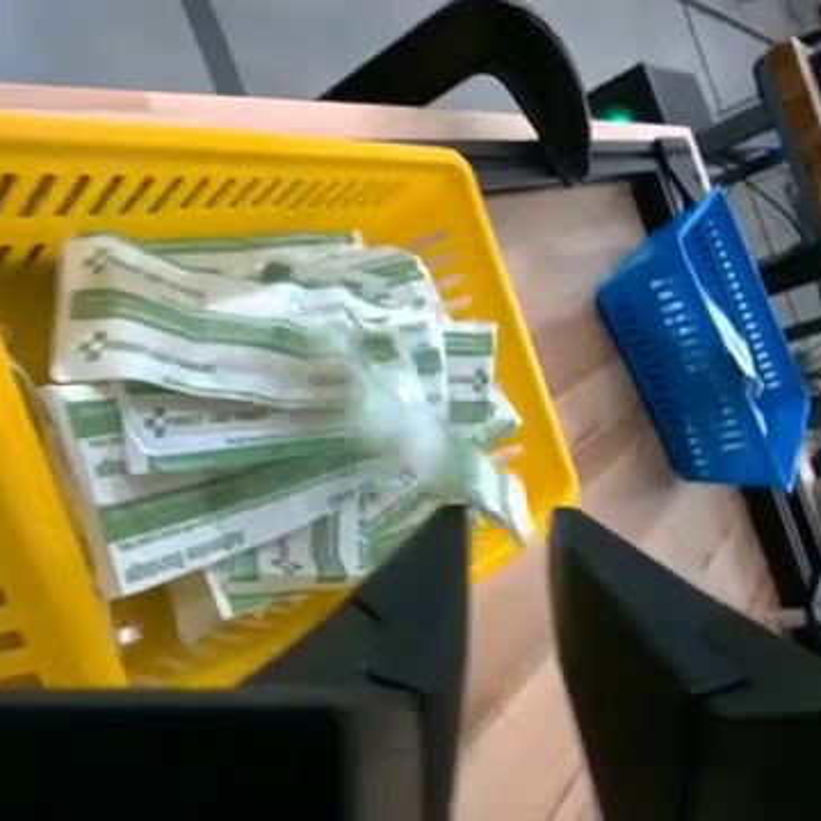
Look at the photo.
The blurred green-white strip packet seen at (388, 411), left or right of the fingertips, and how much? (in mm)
Left by 22 mm.
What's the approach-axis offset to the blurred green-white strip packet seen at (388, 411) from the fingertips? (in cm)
6.8 cm.
